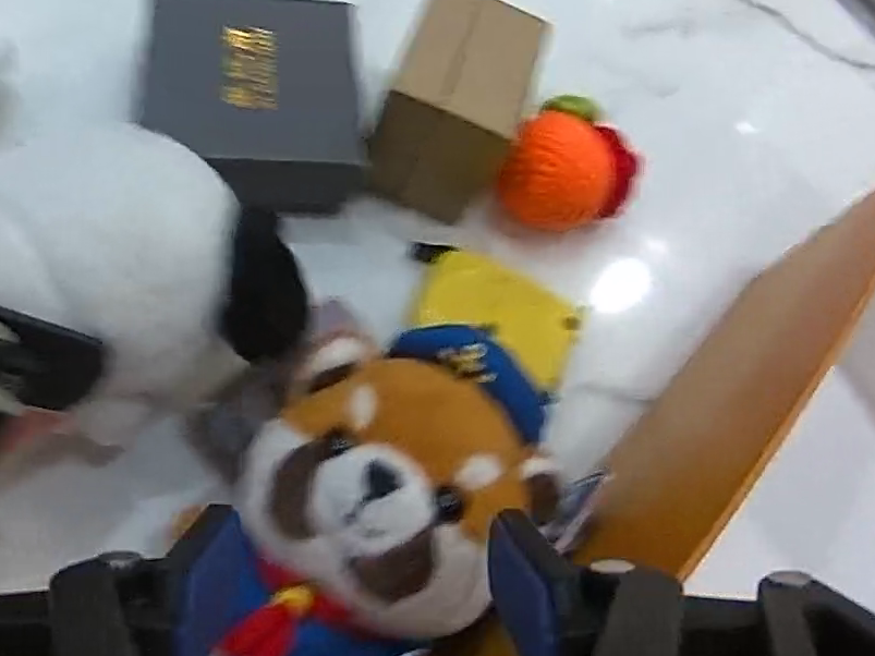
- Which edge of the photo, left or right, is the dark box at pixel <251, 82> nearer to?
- left
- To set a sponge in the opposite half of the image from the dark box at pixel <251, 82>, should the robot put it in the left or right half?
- right
